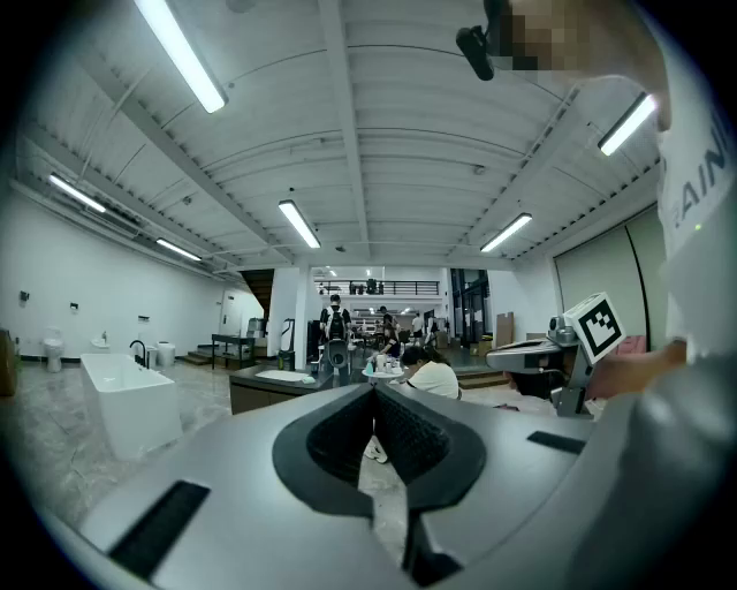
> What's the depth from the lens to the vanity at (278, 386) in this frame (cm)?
That's 106.8 cm.
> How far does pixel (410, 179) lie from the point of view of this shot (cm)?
178.5 cm, roughly.
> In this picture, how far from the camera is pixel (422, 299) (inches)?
212.1 in or so.
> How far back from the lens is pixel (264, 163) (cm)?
The camera is 145.6 cm from pixel (264, 163).
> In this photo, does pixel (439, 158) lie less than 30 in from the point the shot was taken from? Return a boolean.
False
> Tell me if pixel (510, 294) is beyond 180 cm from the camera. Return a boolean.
True
